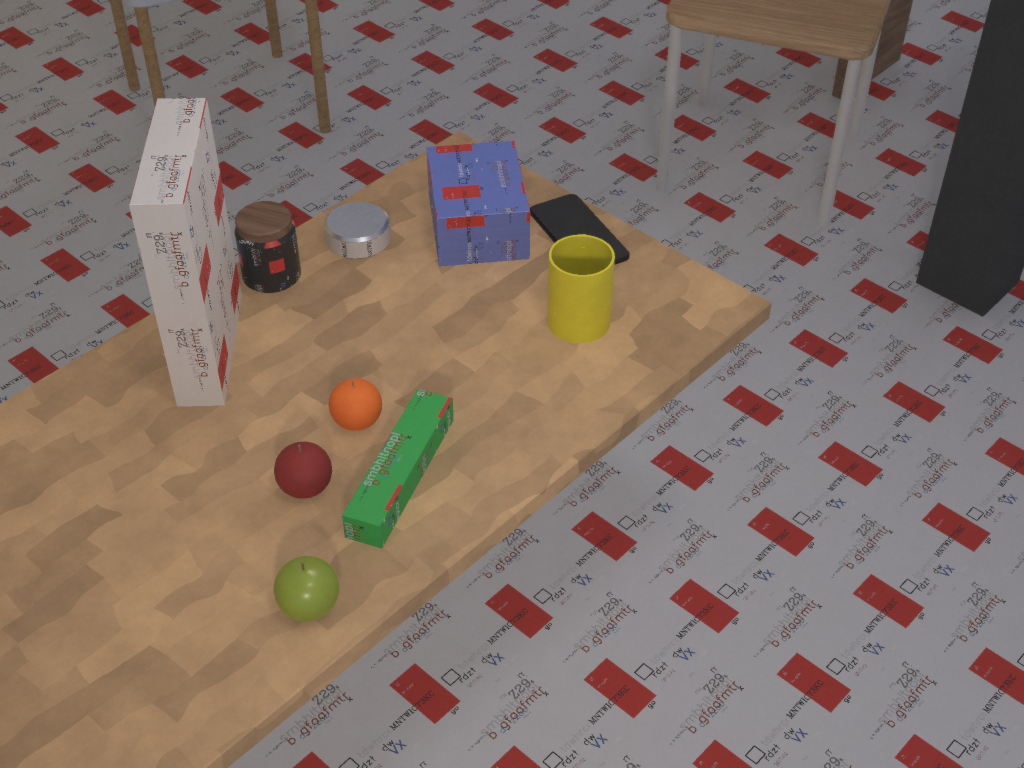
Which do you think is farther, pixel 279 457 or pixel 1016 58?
pixel 1016 58

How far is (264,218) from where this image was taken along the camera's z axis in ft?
5.674

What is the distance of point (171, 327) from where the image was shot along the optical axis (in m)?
1.545

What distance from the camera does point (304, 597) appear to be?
1.376 metres

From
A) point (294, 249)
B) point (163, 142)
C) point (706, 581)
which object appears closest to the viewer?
point (163, 142)

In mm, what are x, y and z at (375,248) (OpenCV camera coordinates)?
(-177, -176, 1819)

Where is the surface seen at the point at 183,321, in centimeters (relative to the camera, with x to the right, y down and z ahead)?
(-36.2, -6.9, 154.0)

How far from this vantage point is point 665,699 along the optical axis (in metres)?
2.285

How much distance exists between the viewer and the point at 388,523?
4.860ft

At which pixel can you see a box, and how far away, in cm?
(478, 203), 178.1 cm

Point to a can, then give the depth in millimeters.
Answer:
[357,230], 1812 millimeters

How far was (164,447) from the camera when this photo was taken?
1587 millimetres

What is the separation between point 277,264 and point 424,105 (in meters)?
1.863

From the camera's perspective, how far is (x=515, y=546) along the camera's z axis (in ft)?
8.241

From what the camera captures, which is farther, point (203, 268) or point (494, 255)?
point (494, 255)

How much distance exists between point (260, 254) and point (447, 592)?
90.7cm

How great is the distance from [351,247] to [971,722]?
127.3 centimetres

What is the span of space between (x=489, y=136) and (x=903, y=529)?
1.457 metres

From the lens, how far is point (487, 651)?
2.351 m
